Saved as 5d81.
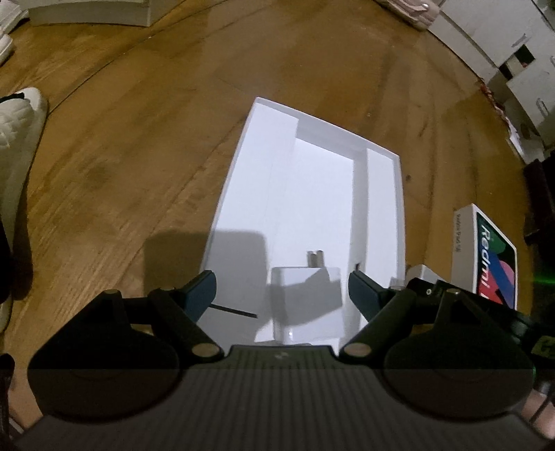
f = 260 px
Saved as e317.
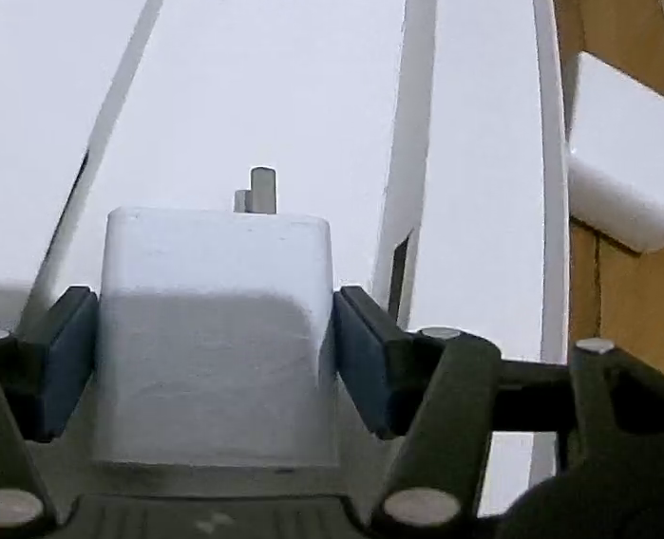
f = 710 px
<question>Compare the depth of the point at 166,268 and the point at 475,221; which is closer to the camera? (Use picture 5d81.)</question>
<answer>The point at 166,268.</answer>
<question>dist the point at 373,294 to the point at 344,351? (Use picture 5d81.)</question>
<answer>0.054 m.</answer>
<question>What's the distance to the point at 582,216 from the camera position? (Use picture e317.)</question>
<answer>0.208 m.</answer>
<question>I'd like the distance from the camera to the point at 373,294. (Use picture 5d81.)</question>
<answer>0.112 m.</answer>
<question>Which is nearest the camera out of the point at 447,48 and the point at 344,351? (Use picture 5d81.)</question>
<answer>The point at 344,351.</answer>
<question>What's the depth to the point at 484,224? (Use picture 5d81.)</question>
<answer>0.276 m.</answer>
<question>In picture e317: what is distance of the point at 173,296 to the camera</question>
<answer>0.138 m.</answer>
